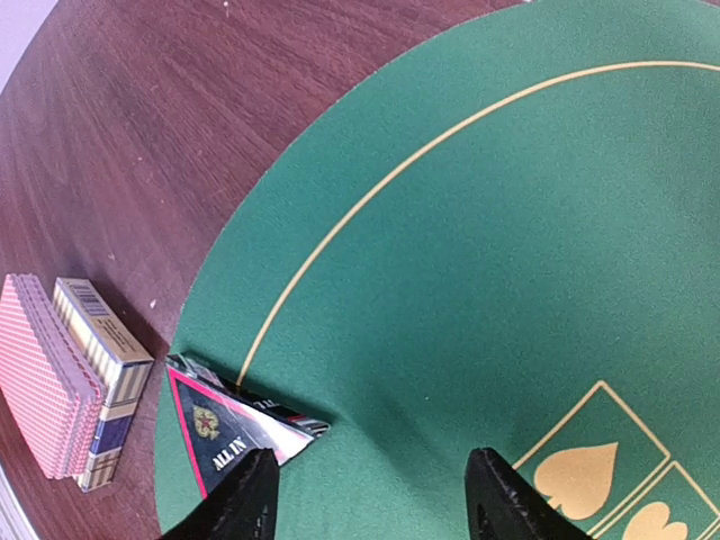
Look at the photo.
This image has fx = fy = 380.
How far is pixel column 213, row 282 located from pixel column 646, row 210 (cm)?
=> My estimate is 15.4 centimeters.
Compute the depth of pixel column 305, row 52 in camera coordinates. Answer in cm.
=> Close to 13.7 centimeters.
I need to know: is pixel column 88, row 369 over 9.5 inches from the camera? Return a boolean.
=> False
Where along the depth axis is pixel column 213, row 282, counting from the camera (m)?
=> About 0.137 meters.
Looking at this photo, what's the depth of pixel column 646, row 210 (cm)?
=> About 9.8 centimeters.
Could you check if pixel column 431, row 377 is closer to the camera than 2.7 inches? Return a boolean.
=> False
